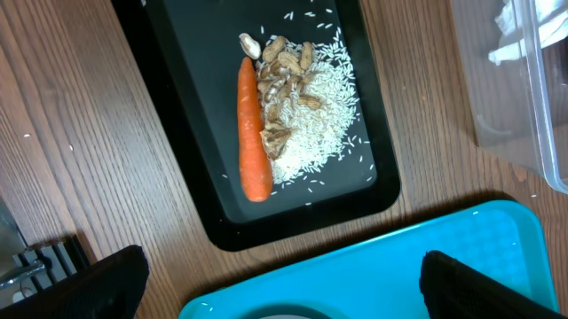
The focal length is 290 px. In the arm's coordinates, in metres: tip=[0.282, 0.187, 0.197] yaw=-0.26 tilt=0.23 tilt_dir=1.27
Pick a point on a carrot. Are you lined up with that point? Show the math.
Carrot: pixel (255, 168)
Spot straight below the gripper: (282, 153)
Gap right in the image ~ -0.025 m
Gap up in the image ~ -0.014 m
Image right, in the arm's axes = (cos(yaw), sin(yaw)) = (cos(-0.26), sin(-0.26)) = (0.966, -0.257)
Image up, in the arm's axes = (-sin(yaw), cos(yaw)) = (0.257, 0.966)
Move = gap right * image right + gap up * image up = -0.025 * (0.966, -0.257) + (-0.014) * (0.257, 0.966) = (-0.028, -0.007) m
Target = tip + move = (0.282, 0.187) + (-0.028, -0.007) = (0.254, 0.180) m
Distance to move = sqrt((-0.028)**2 + (-0.007)**2) = 0.029 m
Lined up (within 0.02 m)? 0.029 >= 0.02, so no
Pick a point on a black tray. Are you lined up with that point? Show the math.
Black tray: pixel (170, 27)
Spot straight below the gripper: (282, 153)
Gap right in the image ~ -0.105 m
Gap up in the image ~ 0.114 m
Image right, in the arm's axes = (cos(yaw), sin(yaw)) = (cos(-0.26), sin(-0.26)) = (0.966, -0.257)
Image up, in the arm's axes = (-sin(yaw), cos(yaw)) = (0.257, 0.966)
Move = gap right * image right + gap up * image up = -0.105 * (0.966, -0.257) + 0.114 * (0.257, 0.966) = (-0.072, 0.137) m
Target = tip + move = (0.282, 0.187) + (-0.072, 0.137) = (0.210, 0.324) m
Distance to move = sqrt((-0.072)**2 + 0.137**2) = 0.155 m
Lined up (within 0.02 m)? 0.155 >= 0.02, so no
